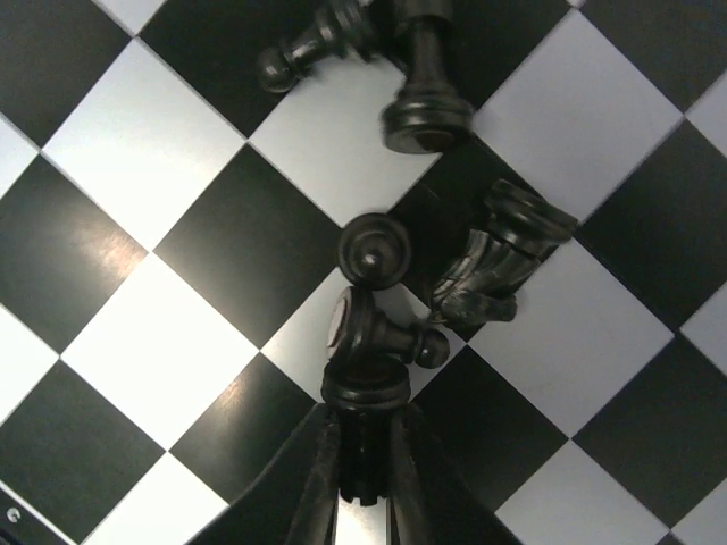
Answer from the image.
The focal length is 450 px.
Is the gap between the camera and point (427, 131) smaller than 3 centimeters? no
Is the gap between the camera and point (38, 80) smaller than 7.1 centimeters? no
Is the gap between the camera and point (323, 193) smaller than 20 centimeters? yes
